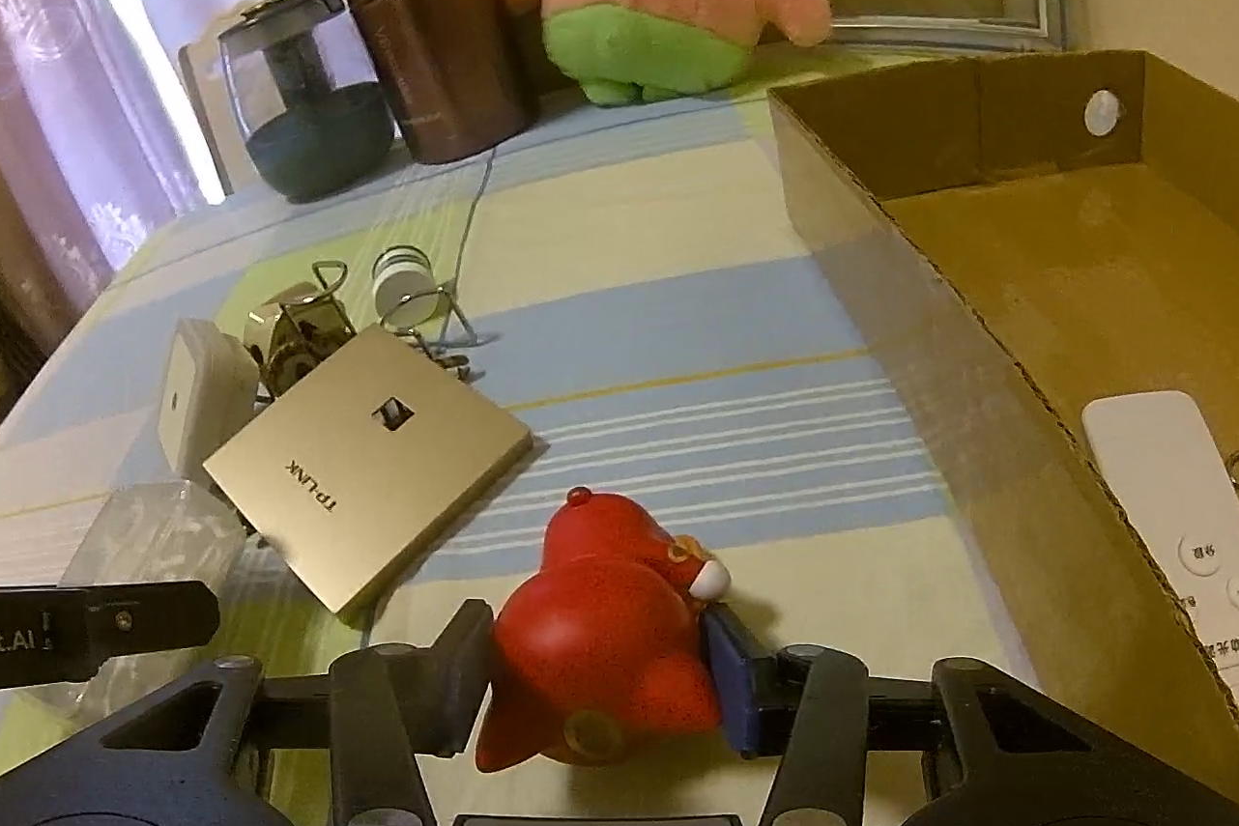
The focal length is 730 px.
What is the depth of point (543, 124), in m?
0.504
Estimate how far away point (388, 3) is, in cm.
42.6
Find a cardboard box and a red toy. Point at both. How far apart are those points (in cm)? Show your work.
Cardboard box: at (1024, 267), depth ~ 24.1 cm
Red toy: at (600, 669), depth ~ 11.5 cm
Offset in the image plane ~ 19.8 cm
Depth offset = 24.1 - 11.5 = 12.6 cm
Straight-line distance = sqrt(offset in the image plane**2 + depth offset**2) = sqrt(19.8**2 + 12.6**2) = 23.5 cm
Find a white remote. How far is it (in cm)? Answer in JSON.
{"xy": [1154, 450], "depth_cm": 14.4}
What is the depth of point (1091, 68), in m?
0.251
